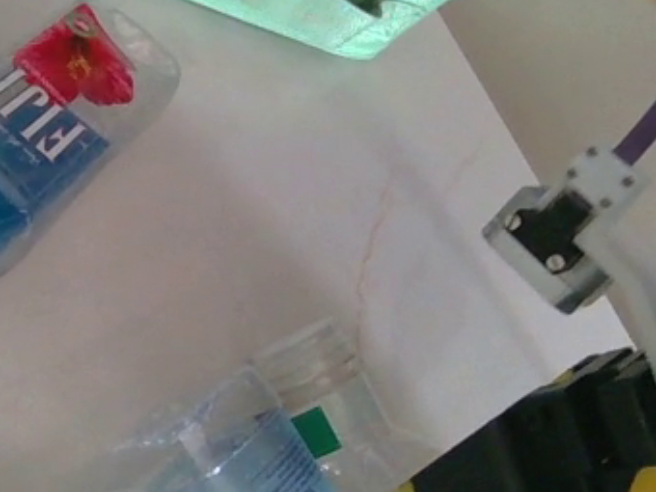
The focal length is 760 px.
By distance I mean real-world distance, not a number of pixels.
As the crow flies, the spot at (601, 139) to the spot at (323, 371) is 39.4 cm.
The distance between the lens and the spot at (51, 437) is 26.1 cm.
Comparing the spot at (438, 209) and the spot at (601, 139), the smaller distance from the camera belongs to the spot at (438, 209).
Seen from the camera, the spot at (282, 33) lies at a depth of 43.7 cm.
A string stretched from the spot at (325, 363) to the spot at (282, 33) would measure 19.2 cm.
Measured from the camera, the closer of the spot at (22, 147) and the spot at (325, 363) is the spot at (22, 147).
